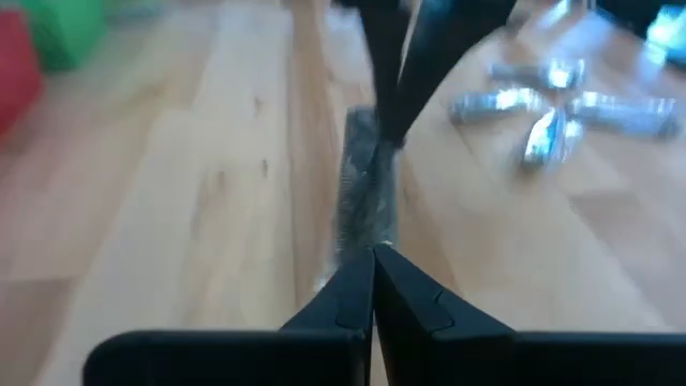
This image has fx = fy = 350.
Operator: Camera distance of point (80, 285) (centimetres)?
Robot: About 15.9 centimetres.
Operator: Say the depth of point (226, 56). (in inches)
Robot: Approximately 13.2 inches.
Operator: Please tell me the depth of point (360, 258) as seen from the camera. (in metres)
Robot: It's roughly 0.092 metres from the lens.
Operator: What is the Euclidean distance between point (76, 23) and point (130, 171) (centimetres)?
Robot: That's roughly 18.5 centimetres.
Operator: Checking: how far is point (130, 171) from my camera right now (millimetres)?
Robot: Looks like 215 millimetres.
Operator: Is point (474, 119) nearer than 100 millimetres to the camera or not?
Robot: No
